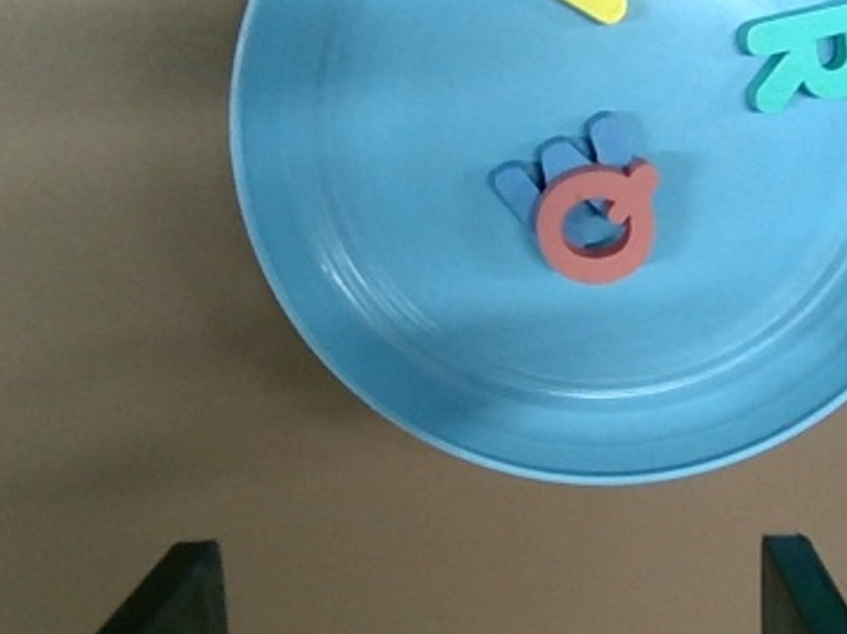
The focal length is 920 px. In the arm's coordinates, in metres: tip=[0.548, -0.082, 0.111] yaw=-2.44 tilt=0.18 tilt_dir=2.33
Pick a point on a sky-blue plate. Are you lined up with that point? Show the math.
Sky-blue plate: pixel (359, 333)
Where the gripper would land: (509, 312)
Offset right in the picture ≈ -0.042 m
Offset up in the picture ≈ -0.001 m
Picture right, in the arm's axes = (cos(yaw), sin(yaw)) = (cos(-2.44), sin(-2.44)) = (-0.764, -0.645)
Picture up, in the arm's axes = (-sin(yaw), cos(yaw)) = (0.645, -0.764)
Move = offset right * picture right + offset up * picture up = -0.042 * (-0.764, -0.645) + (-0.001) * (0.645, -0.764) = (0.031, 0.028) m
Target = tip + move = (0.548, -0.082) + (0.031, 0.028) = (0.579, -0.054) m
Distance to move = sqrt(0.031^2 + 0.028^2) = 0.042 m
Lined up (within 0.02 m)? 0.042 >= 0.02, so no
